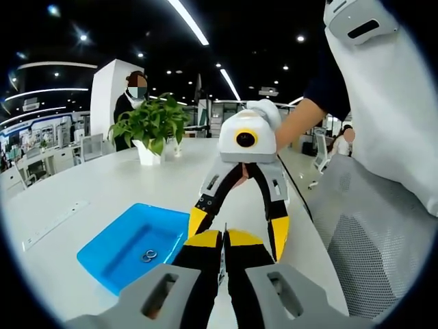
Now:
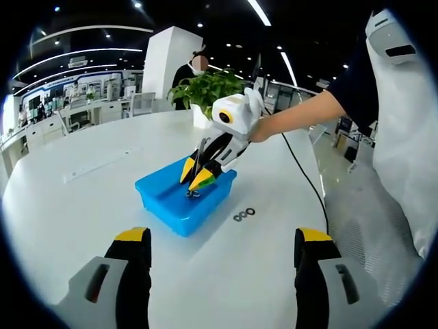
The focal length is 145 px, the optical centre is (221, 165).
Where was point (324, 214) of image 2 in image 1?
[311, 224]
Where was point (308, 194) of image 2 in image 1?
hidden
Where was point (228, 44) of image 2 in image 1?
[169, 71]
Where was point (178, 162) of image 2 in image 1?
[122, 217]
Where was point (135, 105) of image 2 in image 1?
[85, 150]
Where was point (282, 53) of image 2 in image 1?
[221, 71]
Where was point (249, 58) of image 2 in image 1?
[190, 82]
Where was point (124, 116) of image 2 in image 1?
[76, 162]
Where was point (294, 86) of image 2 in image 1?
[237, 100]
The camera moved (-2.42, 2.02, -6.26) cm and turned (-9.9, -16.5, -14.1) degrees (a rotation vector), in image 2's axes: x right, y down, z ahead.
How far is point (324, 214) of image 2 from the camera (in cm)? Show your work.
In image 1: (311, 224)
Lens distortion: too large to triangulate
Depth ~ 27.8 cm
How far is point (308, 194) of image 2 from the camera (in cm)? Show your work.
In image 1: hidden, so can't triangulate
Depth ~ 35.0 cm
